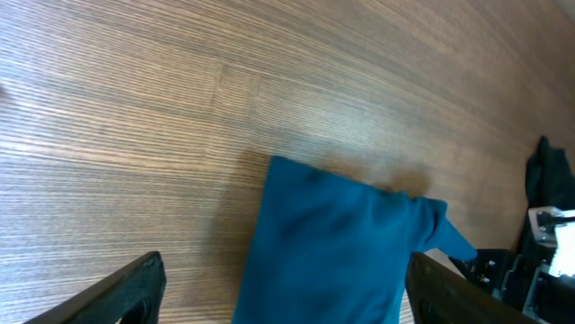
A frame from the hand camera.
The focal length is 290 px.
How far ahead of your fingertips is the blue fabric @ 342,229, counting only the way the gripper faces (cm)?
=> 16.9cm.
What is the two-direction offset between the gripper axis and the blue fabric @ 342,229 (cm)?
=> 5.6cm to the right; 12.2cm down.
